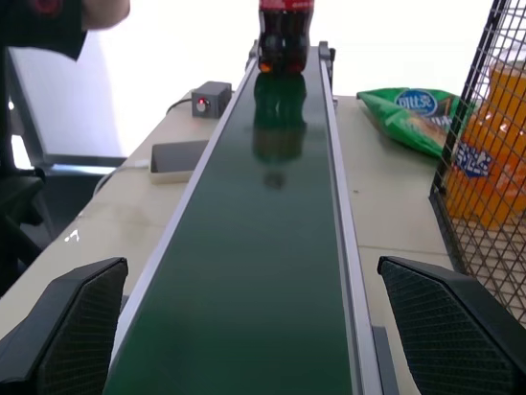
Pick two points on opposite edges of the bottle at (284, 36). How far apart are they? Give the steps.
True span ≈ 5.5 cm
Opposite edges: (260, 36), (309, 37)
Span in pixels = √((309 − 260)² + (37 − 36)²) = 49 px
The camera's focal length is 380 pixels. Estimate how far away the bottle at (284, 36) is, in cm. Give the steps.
Distance = focal length × true span / span in pixels = 380 × 5.5 / 49 = 42.7 cm
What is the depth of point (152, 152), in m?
0.45
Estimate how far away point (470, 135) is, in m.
0.28
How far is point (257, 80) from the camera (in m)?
0.43
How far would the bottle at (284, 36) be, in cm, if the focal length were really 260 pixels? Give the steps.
Distance = focal length × true span / span in pixels = 260 × 5.5 / 49 = 29.2 cm
